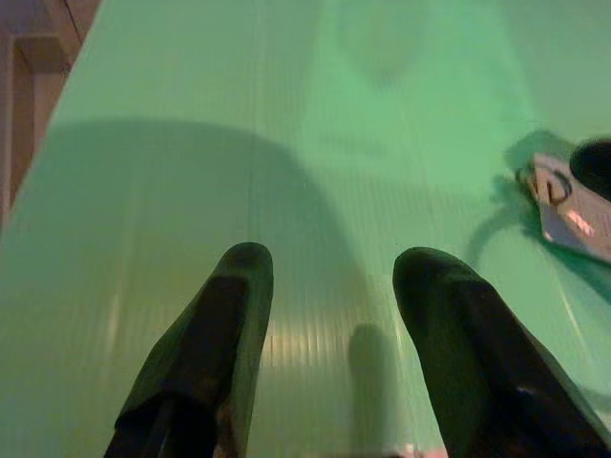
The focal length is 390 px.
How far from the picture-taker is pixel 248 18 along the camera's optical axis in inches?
8.07

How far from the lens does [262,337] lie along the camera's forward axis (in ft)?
0.303

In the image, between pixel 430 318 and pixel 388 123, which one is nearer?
pixel 430 318

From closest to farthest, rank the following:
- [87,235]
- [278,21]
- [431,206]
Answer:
[87,235] < [431,206] < [278,21]

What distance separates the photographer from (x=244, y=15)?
0.205 metres

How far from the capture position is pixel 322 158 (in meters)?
0.168

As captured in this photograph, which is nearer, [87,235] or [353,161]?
[87,235]

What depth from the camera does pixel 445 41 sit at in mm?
229

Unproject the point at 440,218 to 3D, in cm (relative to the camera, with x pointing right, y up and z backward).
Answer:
(5.5, 0.5, -16.2)

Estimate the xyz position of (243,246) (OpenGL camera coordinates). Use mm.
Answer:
(-17, -4, -104)

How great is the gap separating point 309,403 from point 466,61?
20.6 centimetres

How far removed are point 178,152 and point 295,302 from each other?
0.078 m

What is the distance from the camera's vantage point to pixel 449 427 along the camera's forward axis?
7.3cm

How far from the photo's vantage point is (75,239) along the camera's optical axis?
0.130 metres

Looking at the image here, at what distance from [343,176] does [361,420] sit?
9.3 centimetres

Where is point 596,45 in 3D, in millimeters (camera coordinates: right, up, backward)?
(198, 128, -264)

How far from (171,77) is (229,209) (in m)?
0.076

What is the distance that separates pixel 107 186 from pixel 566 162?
0.211 meters

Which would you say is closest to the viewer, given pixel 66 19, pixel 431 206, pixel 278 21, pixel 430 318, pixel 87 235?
pixel 430 318

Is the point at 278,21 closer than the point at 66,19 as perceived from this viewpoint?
Yes

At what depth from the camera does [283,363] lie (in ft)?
0.392

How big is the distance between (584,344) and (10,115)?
868 millimetres

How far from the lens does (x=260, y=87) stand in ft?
0.596
